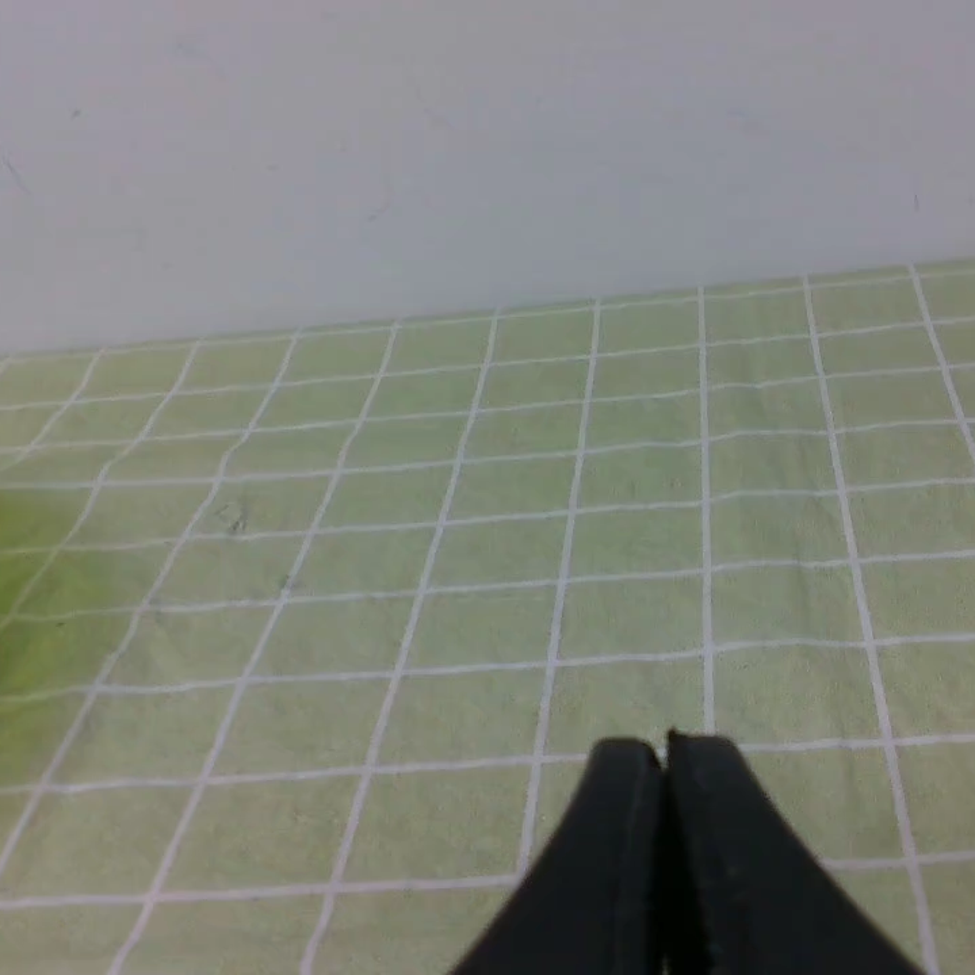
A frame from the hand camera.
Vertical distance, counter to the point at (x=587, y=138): 73 mm
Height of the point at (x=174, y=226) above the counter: 54 mm
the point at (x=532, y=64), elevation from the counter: 106 mm
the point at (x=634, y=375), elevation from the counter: 0 mm
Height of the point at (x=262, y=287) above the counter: 20 mm
